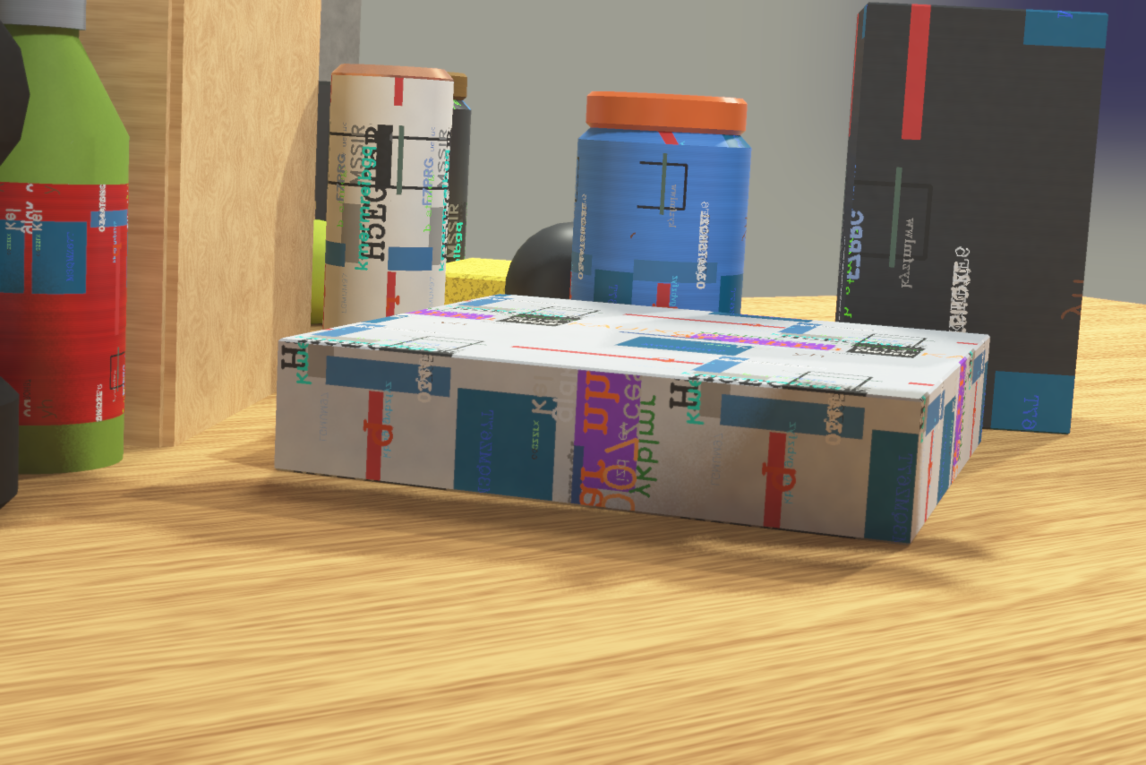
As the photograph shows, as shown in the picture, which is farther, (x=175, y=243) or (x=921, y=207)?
(x=921, y=207)

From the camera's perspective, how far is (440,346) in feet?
1.895

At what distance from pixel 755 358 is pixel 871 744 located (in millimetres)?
252

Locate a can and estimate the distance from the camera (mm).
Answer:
[387,192], 780 mm

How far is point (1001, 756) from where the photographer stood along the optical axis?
0.346 meters

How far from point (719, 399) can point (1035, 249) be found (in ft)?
0.822

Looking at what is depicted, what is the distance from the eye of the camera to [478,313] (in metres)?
0.682

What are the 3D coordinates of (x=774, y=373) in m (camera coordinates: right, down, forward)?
(0.061, -0.003, 0.555)

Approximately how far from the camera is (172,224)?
0.603 metres

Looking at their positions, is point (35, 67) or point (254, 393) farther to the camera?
point (254, 393)

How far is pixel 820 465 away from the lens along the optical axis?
1.728 feet

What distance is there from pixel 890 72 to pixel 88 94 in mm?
324

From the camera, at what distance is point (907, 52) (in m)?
0.726

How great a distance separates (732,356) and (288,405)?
14.3cm

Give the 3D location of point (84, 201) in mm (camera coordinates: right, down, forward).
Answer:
(-147, -55, 553)

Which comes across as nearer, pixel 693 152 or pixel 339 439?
pixel 339 439

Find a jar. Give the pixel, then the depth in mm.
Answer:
[661,201], 741 mm

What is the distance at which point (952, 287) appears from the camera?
737 mm

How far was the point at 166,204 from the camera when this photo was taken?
60.2cm
